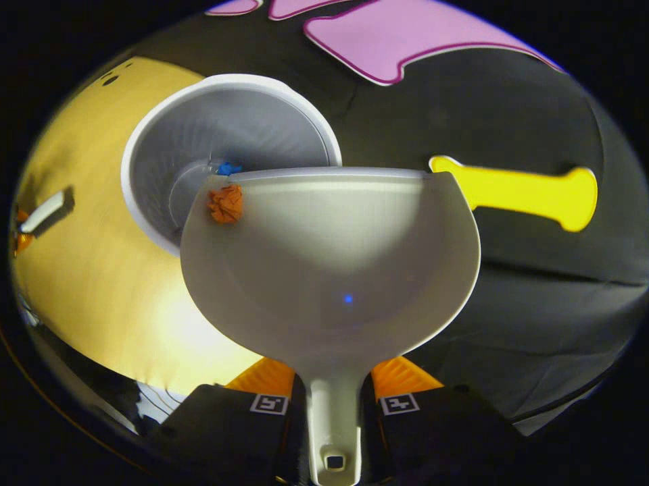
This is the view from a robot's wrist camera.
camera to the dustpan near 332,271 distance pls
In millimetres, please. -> 171 millimetres.
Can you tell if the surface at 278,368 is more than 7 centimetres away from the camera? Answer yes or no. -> Yes
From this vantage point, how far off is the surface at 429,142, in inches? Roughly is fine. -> That's 10 inches.
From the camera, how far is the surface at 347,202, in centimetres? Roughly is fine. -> 18 centimetres.
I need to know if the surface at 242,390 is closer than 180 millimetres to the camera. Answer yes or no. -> Yes
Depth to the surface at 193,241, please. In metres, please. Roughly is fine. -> Roughly 0.14 metres from the viewpoint.
